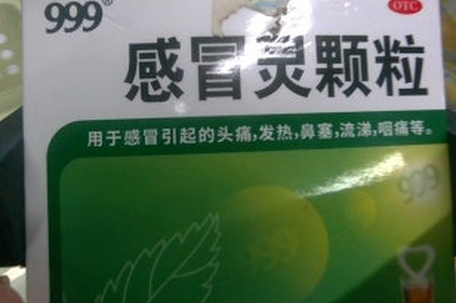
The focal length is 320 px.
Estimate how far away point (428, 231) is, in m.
0.06
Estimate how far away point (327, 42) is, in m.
0.06
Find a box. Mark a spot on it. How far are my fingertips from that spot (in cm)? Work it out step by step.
Where the fingertips would meet: at (226, 111), depth ≈ 10.8 cm
Box: at (236, 151), depth ≈ 6.1 cm
Forward = object depth − fingertip depth = 6.1 − 10.8 = -4.7 cm
Right of the fingertips ≈ 0.0 cm
Down from the fingertips ≈ 0.9 cm
Distance = √(forward² + right² + down²) = √((-4.7)² + 0.0² + 0.9²) = 4.8 cm
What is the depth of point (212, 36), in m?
0.06
